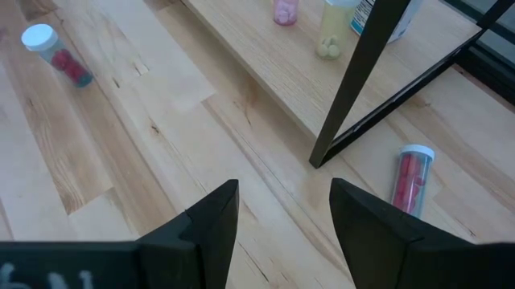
<question>Starting at the pink vial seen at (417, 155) in the picture, which direction, right or left, leads horizontally to the white cap seen at (40, 37)?</question>
<answer>left</answer>
<question>Turned a quarter turn clockwise, would the white cap seen at (40, 37) sit above the pink vial in the picture?</question>
<answer>yes</answer>
